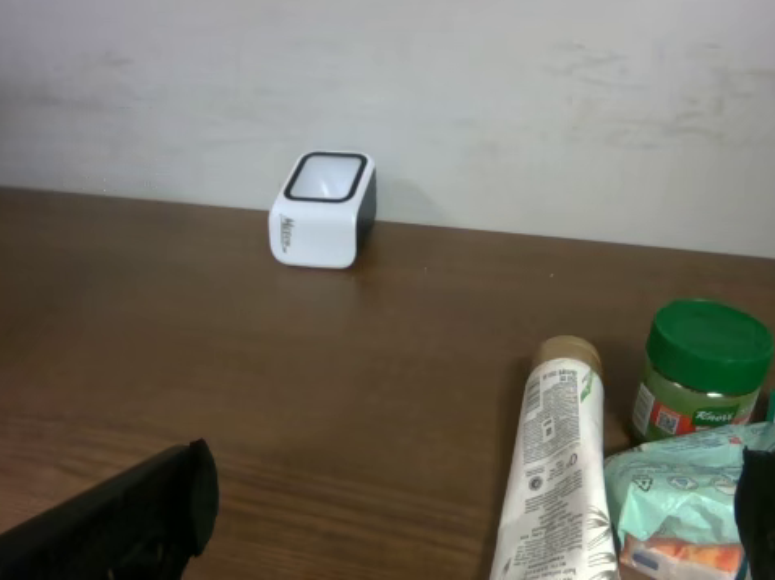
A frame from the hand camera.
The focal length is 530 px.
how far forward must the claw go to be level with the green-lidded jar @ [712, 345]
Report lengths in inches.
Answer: 7.1 inches
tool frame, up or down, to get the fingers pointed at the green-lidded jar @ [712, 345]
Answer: down
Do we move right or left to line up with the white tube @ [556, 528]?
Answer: right
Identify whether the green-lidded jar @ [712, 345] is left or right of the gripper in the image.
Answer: right
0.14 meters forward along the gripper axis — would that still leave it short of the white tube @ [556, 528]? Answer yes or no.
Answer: no
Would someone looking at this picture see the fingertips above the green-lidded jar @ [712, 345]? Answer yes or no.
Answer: no
